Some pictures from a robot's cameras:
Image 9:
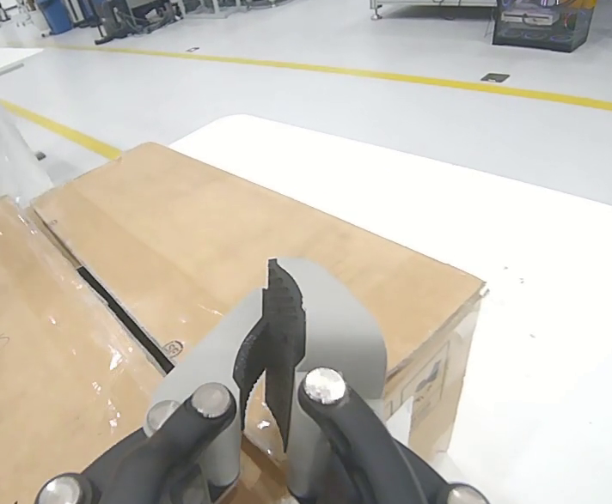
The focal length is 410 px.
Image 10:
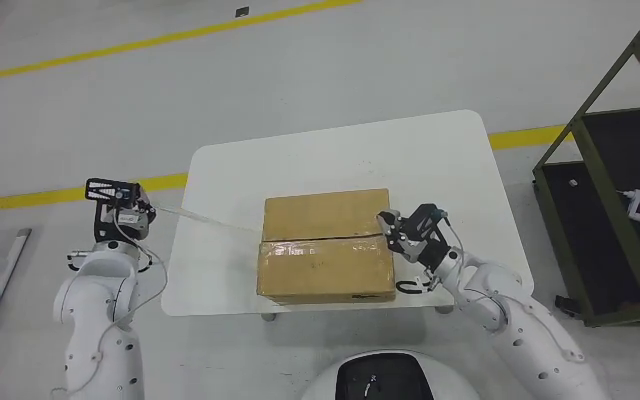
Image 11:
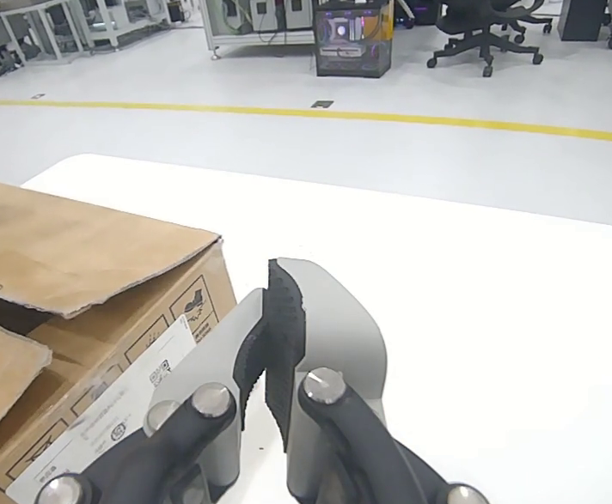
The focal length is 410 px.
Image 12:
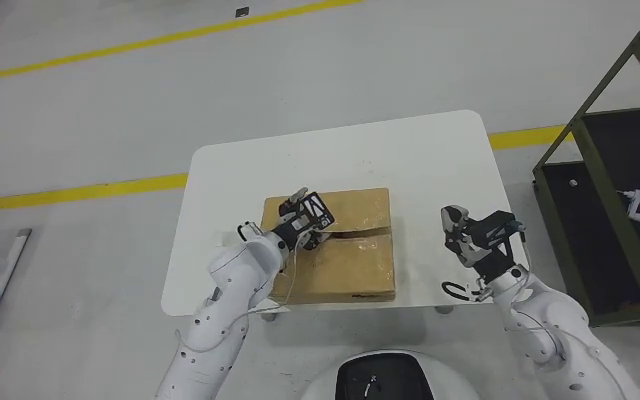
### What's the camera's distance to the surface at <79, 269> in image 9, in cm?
23.1 centimeters

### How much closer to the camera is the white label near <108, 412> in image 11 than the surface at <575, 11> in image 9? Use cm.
222.9 centimeters

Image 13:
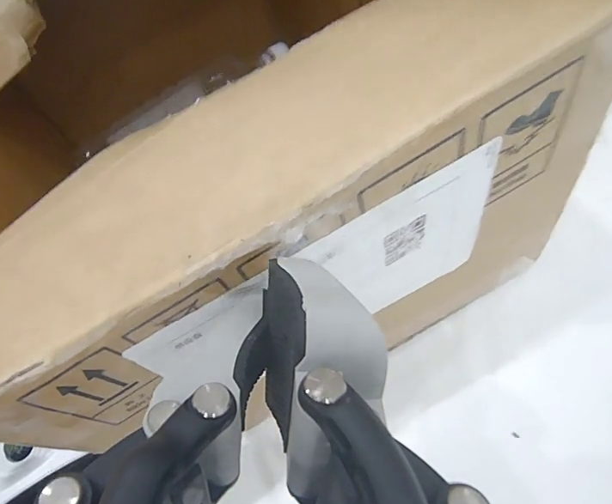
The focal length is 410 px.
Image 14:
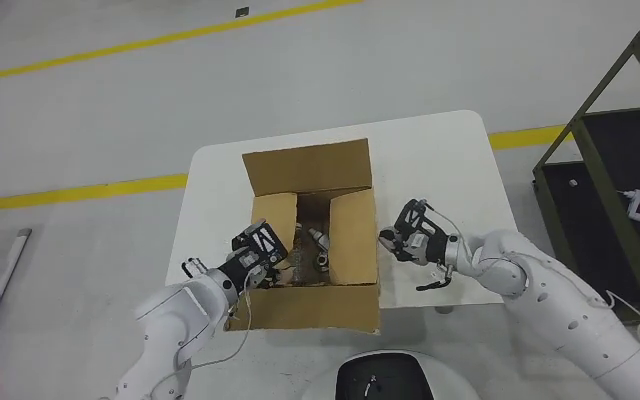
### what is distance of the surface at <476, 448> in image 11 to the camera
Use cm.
30.7 centimeters

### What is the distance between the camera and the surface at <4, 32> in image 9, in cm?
532.6 centimeters

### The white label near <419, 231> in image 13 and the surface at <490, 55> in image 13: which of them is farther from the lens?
the white label near <419, 231> in image 13

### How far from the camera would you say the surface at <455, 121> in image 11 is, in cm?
227.5 centimeters

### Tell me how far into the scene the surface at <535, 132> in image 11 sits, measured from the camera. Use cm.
210.1 centimeters

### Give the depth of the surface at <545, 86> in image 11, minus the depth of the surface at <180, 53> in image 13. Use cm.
223.6 centimeters

